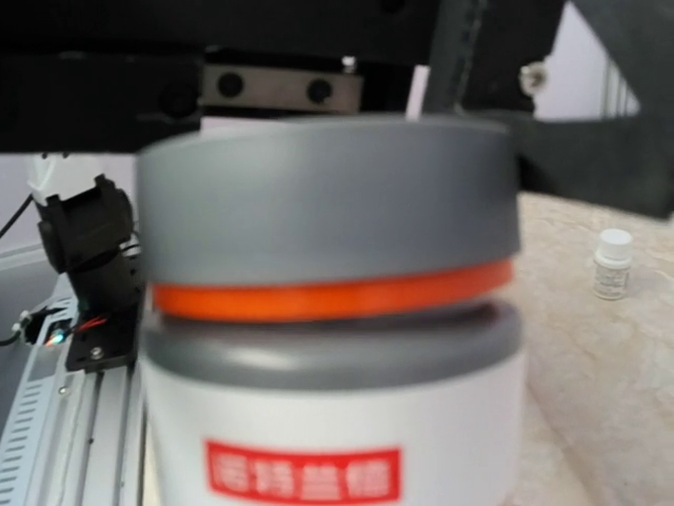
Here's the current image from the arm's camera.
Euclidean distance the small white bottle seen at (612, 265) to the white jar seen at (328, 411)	47 cm
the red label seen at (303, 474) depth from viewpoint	5 cm
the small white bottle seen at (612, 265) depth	44 cm
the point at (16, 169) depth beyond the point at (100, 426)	26 cm
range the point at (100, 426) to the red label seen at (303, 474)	42 cm
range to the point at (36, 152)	9 cm
